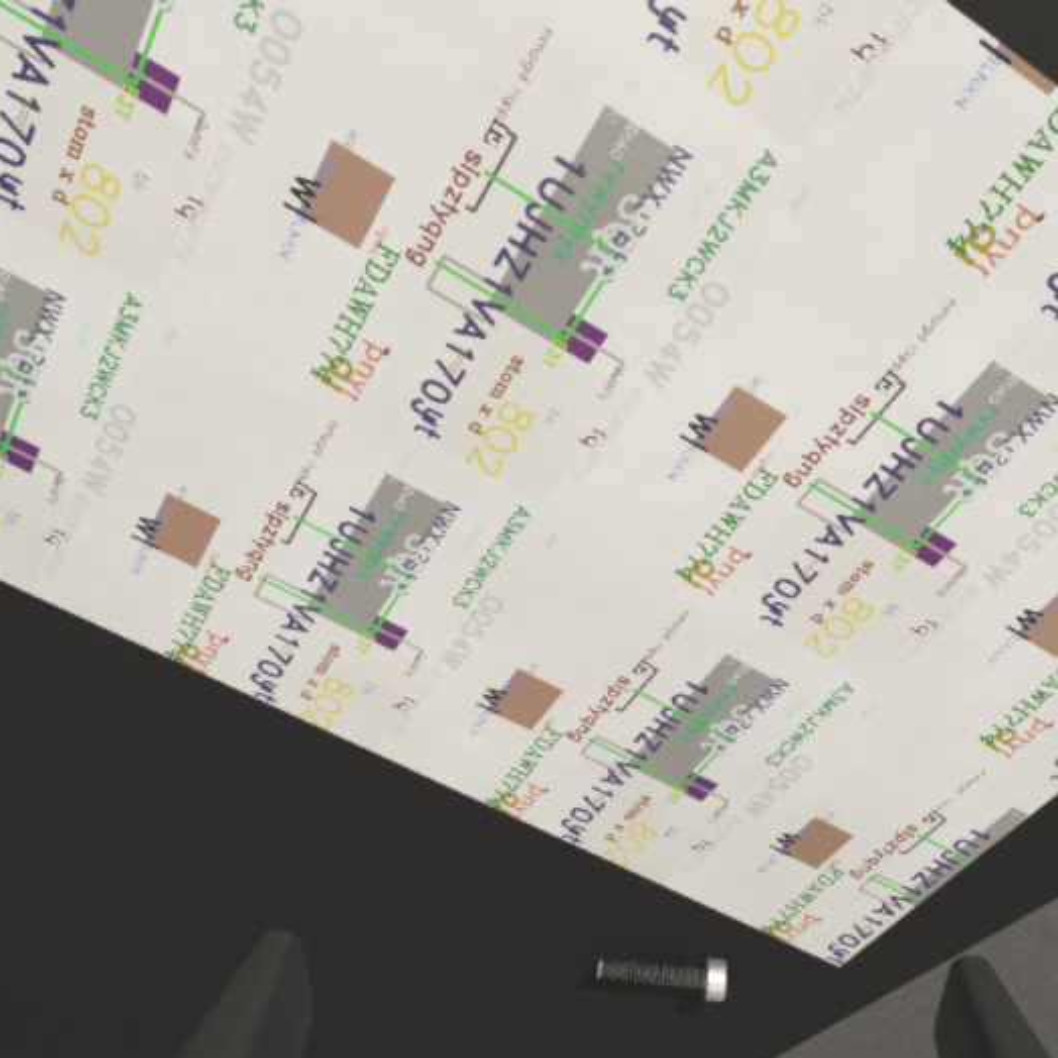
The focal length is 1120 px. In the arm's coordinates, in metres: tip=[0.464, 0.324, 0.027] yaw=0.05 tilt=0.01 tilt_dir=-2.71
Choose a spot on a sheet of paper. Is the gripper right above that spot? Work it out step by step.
Sheet of paper: at (596, 402)
Spot straight below the gripper: (640, 490)
Gap right in the picture ≈ -0.009 m
Gap up in the picture ≈ 0.021 m
Picture right, in the arm's axes = (cos(yaw), sin(yaw)) = (cos(0.05), sin(0.05)) = (0.999, 0.050)
Picture up, in the arm's axes = (-sin(yaw), cos(yaw)) = (-0.050, 0.999)
Move = gap right · picture right + gap up · picture up = -0.009 · (0.999, 0.050) + 0.021 · (-0.050, 0.999) = (-0.010, 0.021) m
Target = tip + move = (0.464, 0.324) + (-0.010, 0.021) = (0.454, 0.345) m
Distance to move = √((-0.010)² + 0.021²) = 0.023 m
Lined up (within 0.02 m)? 0.023 ≥ 0.02, so no
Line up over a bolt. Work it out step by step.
Bolt: at (671, 976)
Spot straight below the gripper: (640, 490)
Gap right in the picture ≈ 0.013 m
Gap up in the picture ≈ -0.158 m
Picture right, in the arm's axes = (cos(yaw), sin(yaw)) = (cos(0.05), sin(0.05)) = (0.999, 0.050)
Picture up, in the arm's axes = (-sin(yaw), cos(yaw)) = (-0.050, 0.999)
Move = gap right · picture right + gap up · picture up = 0.013 · (0.999, 0.050) + (-0.158) · (-0.050, 0.999) = (0.021, -0.157) m
Target = tip + move = (0.464, 0.324) + (0.021, -0.157) = (0.485, 0.167) m
Distance to move = √(0.021² + (-0.157)²) = 0.158 m
Lined up before moving (within 0.02 m)? 0.158 ≥ 0.02, so no
